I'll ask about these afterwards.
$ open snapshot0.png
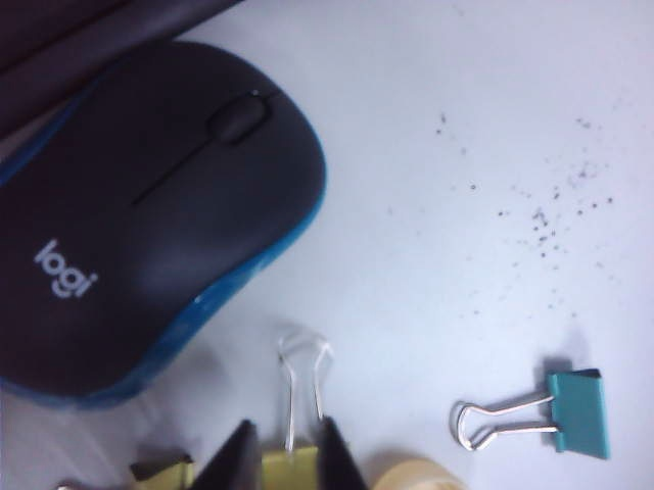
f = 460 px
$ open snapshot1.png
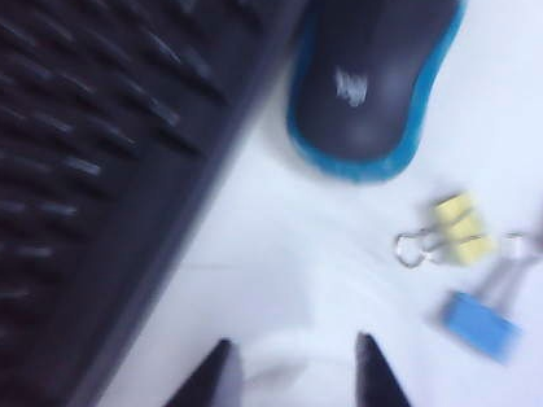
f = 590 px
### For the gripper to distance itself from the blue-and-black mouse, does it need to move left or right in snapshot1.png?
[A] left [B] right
[A]

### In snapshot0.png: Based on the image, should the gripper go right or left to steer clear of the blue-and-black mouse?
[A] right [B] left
[A]

